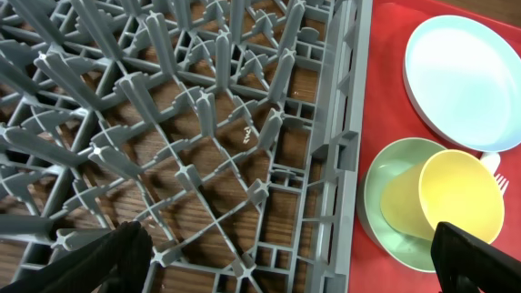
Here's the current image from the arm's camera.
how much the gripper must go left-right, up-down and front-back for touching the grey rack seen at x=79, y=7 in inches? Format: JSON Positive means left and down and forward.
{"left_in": 6.1, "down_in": -2.4, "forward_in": 6.3}
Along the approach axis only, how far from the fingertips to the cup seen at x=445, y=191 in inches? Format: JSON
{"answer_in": 6.0}
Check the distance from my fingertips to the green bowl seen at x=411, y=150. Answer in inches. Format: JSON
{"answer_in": 9.3}
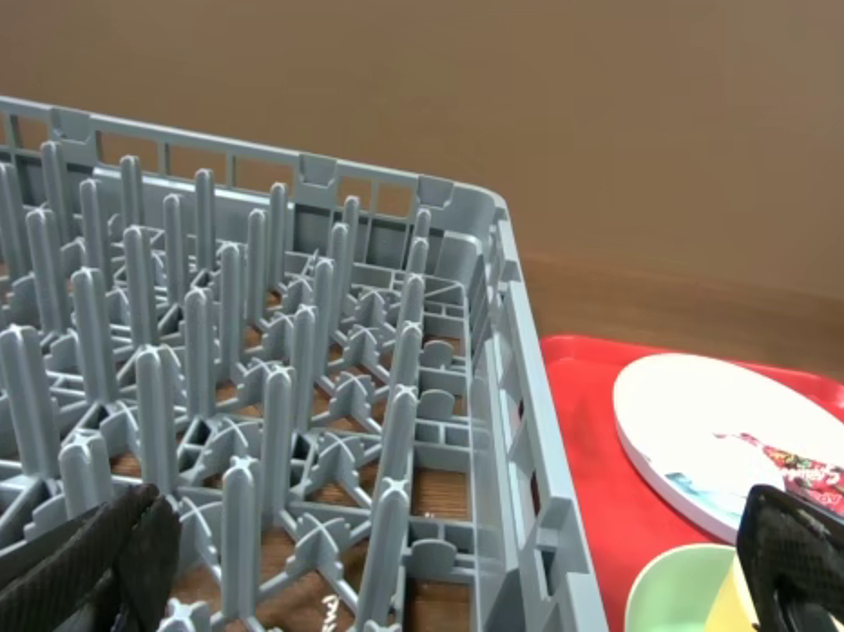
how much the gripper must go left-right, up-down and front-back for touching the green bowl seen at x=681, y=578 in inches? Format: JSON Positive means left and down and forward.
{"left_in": -4.0, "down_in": 6.1, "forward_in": 4.5}
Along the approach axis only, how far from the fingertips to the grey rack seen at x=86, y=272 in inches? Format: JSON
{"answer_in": 7.1}
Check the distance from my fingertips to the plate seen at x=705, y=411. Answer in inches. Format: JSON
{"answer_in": 14.7}
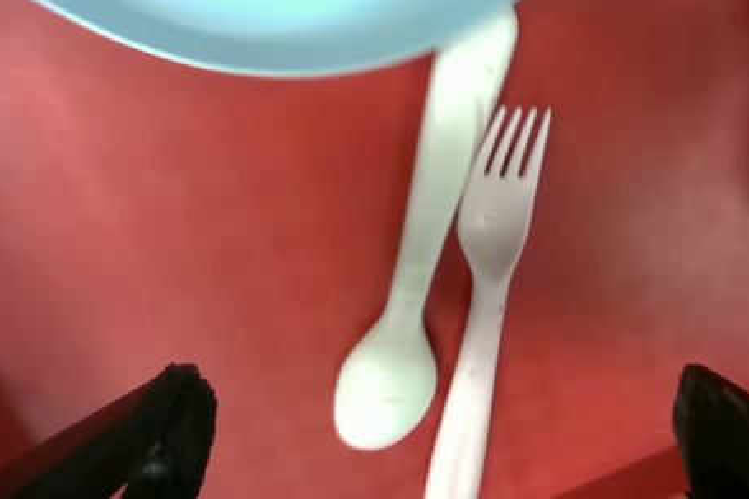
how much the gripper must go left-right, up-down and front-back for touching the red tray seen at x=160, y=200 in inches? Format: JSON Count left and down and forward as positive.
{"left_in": 3.1, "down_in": -0.3, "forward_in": 2.5}
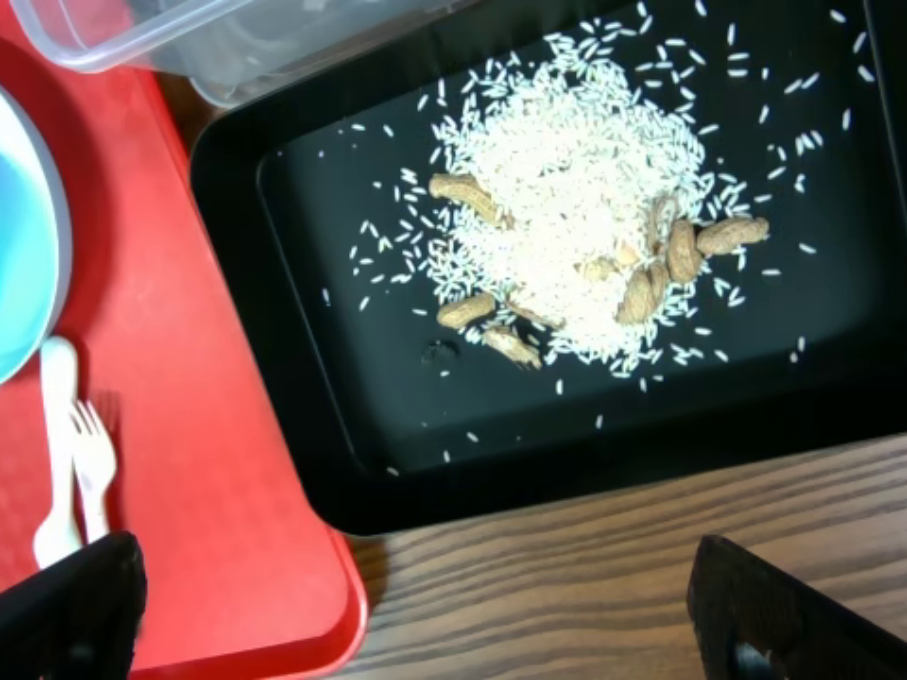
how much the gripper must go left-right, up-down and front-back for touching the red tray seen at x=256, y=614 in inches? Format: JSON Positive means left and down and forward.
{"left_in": 3.5, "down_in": 8.1, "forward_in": 6.7}
